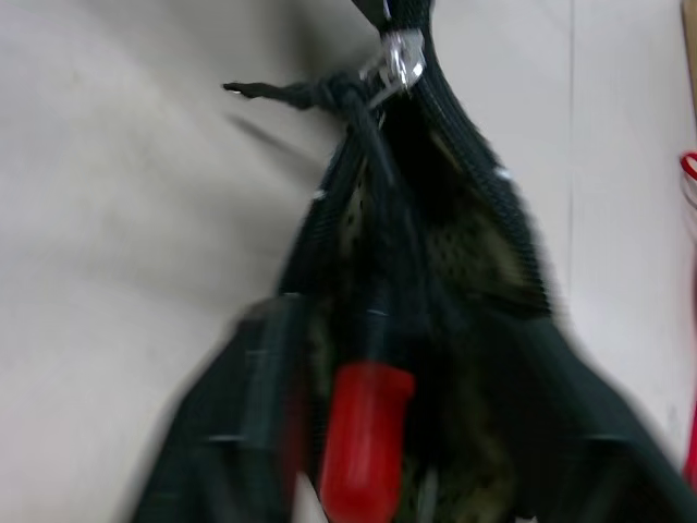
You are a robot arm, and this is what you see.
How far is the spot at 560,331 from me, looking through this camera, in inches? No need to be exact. 3 inches.
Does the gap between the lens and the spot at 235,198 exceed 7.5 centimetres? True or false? True.
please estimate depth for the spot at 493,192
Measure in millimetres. 95 millimetres.
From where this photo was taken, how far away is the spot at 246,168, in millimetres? 176 millimetres.
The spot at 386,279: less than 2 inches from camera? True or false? False.
